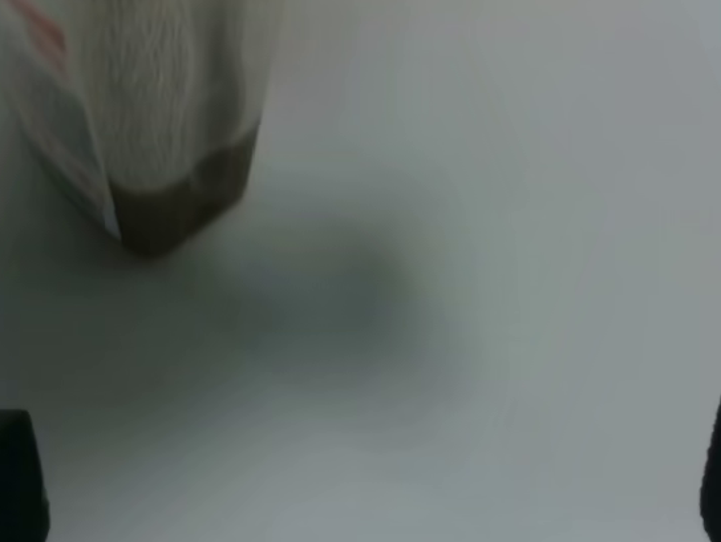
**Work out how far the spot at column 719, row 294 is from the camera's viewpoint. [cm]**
around 21.8 cm

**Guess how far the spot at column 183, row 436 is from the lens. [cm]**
around 17.7 cm

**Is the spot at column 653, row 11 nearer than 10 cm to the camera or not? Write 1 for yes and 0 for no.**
0

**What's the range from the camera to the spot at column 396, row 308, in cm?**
around 19.8 cm

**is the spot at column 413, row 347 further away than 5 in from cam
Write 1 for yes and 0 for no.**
1

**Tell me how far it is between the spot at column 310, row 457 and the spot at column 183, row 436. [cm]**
around 2.8 cm

